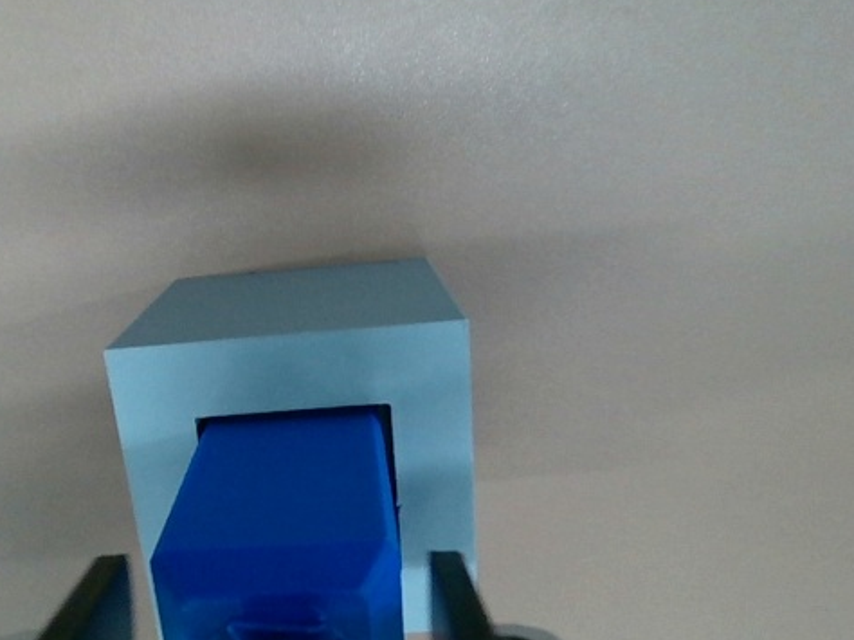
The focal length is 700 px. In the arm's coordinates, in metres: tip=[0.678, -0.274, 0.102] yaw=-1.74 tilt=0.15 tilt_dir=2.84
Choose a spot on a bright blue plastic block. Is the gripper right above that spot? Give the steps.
Bright blue plastic block: pixel (278, 548)
Where the gripper would land: (285, 562)
Gap right in the picture ≈ 0.002 m
Gap up in the picture ≈ 0.019 m
Picture right, in the arm's axes = (cos(yaw), sin(yaw)) = (cos(-1.74), sin(-1.74)) = (-0.168, -0.986)
Picture up, in the arm's axes = (-sin(yaw), cos(yaw)) = (0.986, -0.168)
Move = gap right × picture right + gap up × picture up = 0.002 × (-0.168, -0.986) + 0.019 × (0.986, -0.168) = (0.018, -0.005) m
Target = tip + move = (0.678, -0.274) + (0.018, -0.005) = (0.696, -0.279) m
Length of the move = √(0.018² + (-0.005)²) = 0.019 m
Lined up (within 0.02 m)? 0.019 < 0.02, so yes
